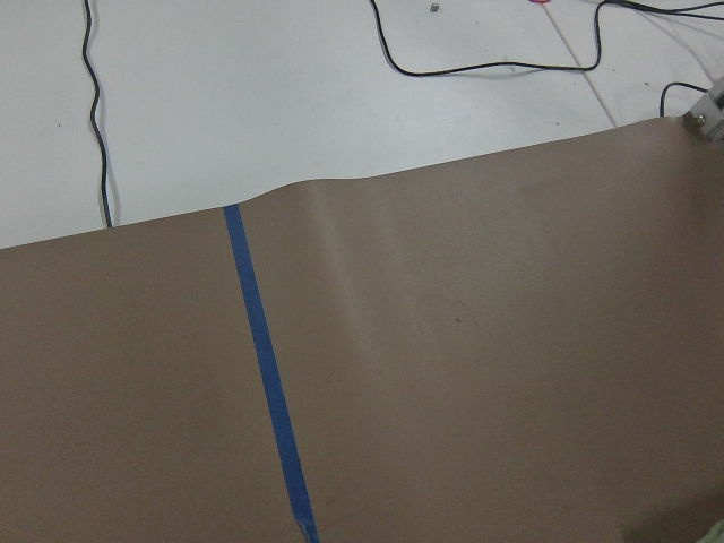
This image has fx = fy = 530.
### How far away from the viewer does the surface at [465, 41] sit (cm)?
59.2

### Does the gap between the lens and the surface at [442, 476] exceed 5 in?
yes

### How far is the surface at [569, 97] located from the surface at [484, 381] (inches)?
15.4

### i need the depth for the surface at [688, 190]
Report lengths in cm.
39.5

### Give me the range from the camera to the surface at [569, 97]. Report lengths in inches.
22.5

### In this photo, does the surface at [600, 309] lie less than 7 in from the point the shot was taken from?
no

